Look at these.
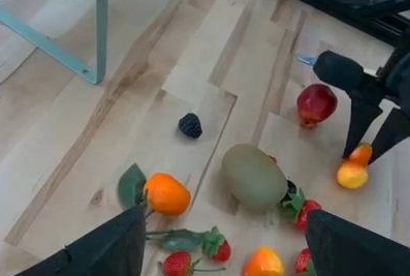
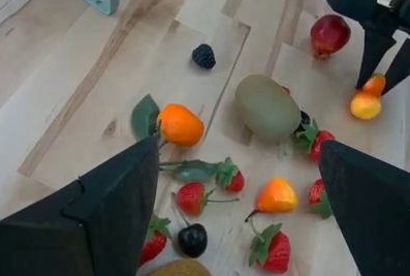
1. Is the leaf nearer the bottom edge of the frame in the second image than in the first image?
No
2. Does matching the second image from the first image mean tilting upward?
No
